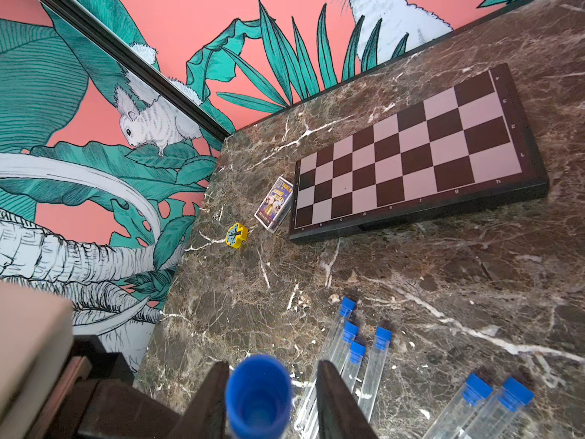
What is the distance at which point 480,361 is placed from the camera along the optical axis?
0.229 metres

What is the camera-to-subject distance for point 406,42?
439 millimetres

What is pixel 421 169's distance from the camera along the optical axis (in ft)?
0.979

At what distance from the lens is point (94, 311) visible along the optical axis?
0.544 metres

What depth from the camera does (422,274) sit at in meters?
0.284

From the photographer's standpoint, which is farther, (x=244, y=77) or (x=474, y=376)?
(x=244, y=77)

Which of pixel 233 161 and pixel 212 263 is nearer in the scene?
pixel 212 263

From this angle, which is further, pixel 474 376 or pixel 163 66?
pixel 163 66

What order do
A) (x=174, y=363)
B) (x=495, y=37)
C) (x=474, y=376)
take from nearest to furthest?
(x=474, y=376)
(x=495, y=37)
(x=174, y=363)

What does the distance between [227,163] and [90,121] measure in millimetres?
330

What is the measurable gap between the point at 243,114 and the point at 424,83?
0.471 m

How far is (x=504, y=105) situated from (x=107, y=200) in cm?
73.2

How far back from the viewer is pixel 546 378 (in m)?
0.204

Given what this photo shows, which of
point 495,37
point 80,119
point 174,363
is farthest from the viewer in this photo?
point 80,119

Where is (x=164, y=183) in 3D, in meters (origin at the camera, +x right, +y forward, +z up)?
(-0.364, 0.675, 0.096)

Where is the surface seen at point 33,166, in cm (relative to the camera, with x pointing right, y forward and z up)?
(-54.1, 47.3, 10.3)

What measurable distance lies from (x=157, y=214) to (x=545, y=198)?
28.78 inches

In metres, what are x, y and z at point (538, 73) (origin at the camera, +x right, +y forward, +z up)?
(0.258, 0.292, 0.144)

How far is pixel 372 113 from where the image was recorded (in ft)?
1.374

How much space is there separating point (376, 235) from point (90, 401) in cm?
31.1

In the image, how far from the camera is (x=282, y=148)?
0.546 metres

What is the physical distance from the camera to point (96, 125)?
1.830ft

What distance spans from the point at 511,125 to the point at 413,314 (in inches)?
7.72
